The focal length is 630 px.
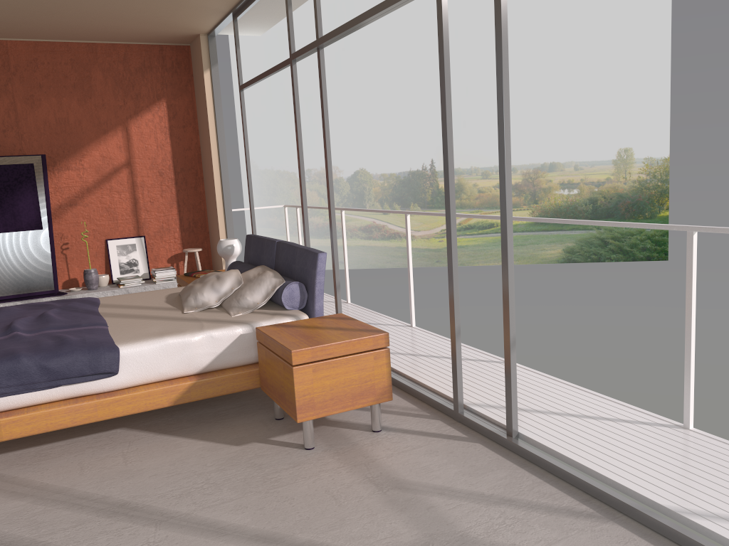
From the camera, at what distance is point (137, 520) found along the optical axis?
2.74m

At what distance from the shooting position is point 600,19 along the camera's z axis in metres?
21.7

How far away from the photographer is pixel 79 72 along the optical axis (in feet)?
24.3

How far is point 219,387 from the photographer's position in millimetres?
3716

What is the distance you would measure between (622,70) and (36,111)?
1993cm

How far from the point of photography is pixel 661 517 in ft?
7.90

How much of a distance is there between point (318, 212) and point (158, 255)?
17218mm

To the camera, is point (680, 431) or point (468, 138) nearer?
point (680, 431)

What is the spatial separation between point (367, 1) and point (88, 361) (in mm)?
22585

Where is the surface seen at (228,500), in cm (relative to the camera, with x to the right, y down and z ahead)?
(-61, 103, 286)

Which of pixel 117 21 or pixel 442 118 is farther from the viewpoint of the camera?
pixel 117 21

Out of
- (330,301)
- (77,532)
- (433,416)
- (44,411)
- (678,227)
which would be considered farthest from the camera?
(330,301)

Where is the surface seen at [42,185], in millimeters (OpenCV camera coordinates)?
(-3577, -976, 7010)

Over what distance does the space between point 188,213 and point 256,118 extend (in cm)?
1783

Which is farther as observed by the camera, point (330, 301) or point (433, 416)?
point (330, 301)

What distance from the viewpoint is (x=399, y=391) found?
4.14 metres

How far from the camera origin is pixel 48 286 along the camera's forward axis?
709cm

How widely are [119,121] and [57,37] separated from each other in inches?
43.3

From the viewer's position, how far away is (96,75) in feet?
24.6

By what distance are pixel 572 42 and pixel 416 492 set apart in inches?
878

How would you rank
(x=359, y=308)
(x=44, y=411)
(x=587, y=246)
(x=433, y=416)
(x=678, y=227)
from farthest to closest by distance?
1. (x=587, y=246)
2. (x=359, y=308)
3. (x=433, y=416)
4. (x=44, y=411)
5. (x=678, y=227)

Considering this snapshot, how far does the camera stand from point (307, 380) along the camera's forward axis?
3241mm

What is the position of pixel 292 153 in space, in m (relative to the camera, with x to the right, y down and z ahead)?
(-2.85, -4.74, 24.94)
